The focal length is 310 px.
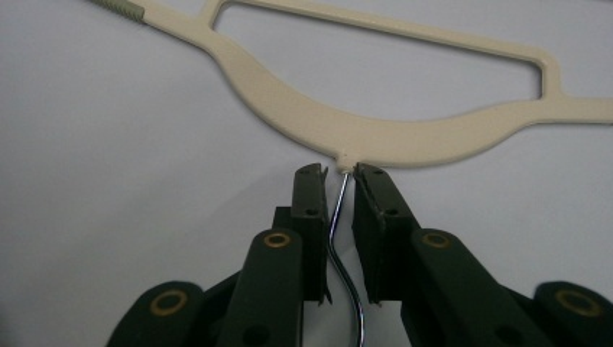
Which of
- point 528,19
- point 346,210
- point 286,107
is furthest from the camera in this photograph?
point 528,19

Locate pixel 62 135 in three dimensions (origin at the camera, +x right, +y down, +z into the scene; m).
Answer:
(-0.092, -0.014, 0.118)

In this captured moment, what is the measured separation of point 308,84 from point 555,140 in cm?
10.0

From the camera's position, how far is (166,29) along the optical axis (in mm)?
135

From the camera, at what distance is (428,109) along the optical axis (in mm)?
126

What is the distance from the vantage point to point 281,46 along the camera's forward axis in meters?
0.136

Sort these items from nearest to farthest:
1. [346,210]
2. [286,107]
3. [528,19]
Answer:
[346,210] < [286,107] < [528,19]

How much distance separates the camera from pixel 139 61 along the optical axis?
0.431 ft

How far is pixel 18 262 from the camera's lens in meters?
0.101

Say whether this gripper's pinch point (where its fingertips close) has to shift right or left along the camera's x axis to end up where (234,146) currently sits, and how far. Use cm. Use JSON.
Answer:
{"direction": "left", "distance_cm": 3.7}

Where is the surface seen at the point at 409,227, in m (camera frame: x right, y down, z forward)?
(0.024, 0.013, 0.071)

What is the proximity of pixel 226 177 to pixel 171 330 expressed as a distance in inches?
2.69

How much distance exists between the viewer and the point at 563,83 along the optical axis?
132 mm

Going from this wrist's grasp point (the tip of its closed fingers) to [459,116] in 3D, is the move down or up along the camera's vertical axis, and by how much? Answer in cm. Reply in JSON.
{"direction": "up", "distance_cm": 2.9}

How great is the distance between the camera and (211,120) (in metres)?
0.122

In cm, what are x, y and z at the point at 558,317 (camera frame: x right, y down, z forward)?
(4.1, 2.4, 5.1)

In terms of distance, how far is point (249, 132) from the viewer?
12.0 centimetres

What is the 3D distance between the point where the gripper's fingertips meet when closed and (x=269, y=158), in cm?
2.7

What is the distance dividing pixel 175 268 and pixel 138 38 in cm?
10.1

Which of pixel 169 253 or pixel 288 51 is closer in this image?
pixel 169 253

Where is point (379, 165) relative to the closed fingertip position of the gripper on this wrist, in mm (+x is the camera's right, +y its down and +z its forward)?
(17, -9, 3)

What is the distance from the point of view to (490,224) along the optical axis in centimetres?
10.9

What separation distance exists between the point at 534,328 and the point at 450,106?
99mm

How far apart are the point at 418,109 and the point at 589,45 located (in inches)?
3.50

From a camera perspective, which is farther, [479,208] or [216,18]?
[216,18]

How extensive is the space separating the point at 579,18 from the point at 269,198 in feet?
0.546

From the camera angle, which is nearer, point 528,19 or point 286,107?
point 286,107
